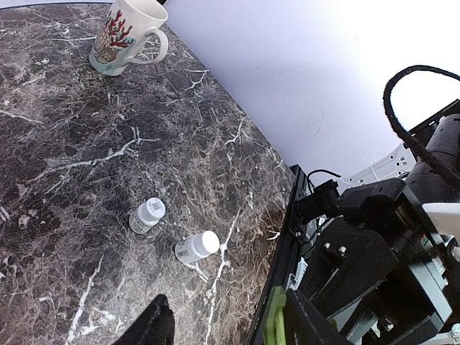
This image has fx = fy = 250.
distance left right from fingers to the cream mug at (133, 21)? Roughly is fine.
0.14 m to the left
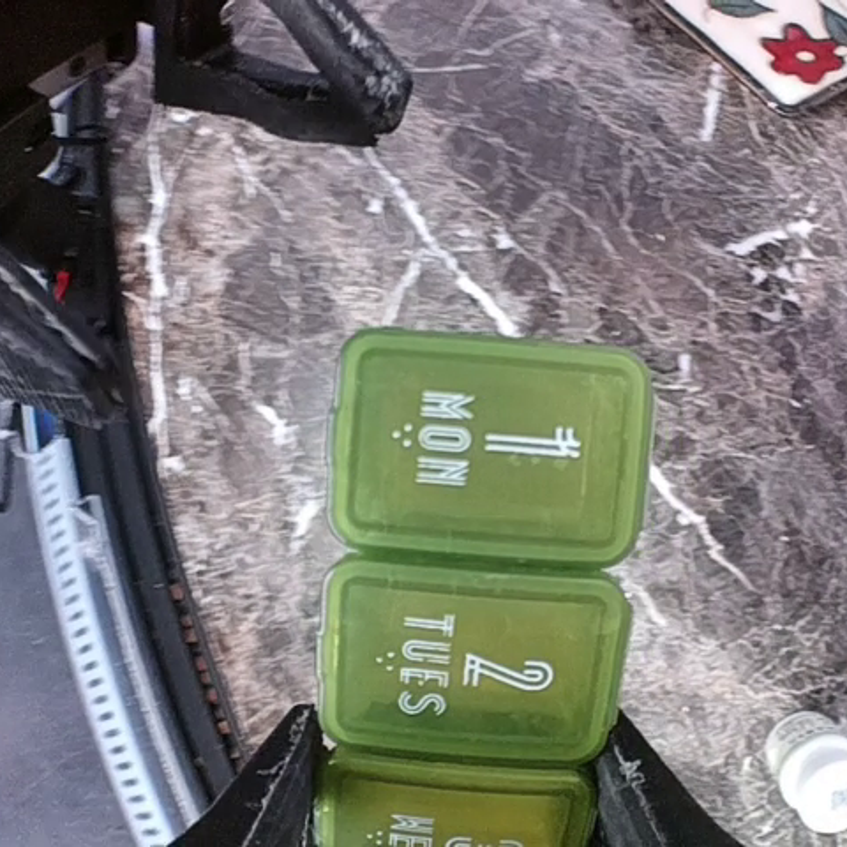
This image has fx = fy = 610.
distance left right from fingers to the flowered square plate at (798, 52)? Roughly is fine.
0.16 m to the right
